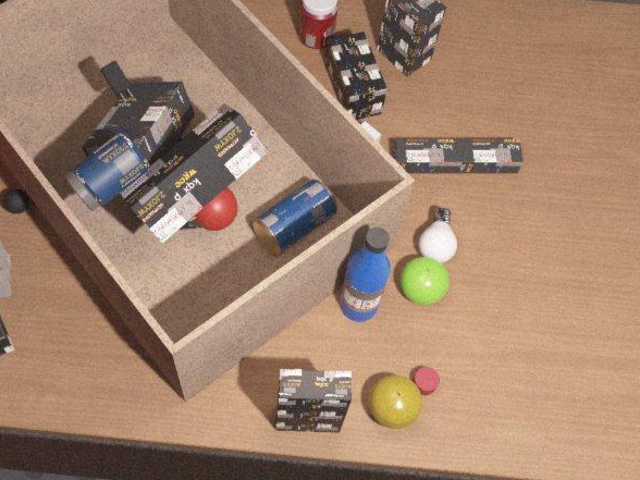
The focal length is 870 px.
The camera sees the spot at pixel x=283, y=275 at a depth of 111 cm.
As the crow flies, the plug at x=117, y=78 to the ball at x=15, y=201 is 25 cm.
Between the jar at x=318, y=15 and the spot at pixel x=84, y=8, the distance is 38 cm.
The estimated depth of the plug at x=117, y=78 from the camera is 133 cm.
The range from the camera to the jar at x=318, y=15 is 146 cm.
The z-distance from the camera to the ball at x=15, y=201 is 133 cm.
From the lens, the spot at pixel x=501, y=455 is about 125 cm away.
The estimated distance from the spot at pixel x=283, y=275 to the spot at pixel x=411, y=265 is 27 cm.
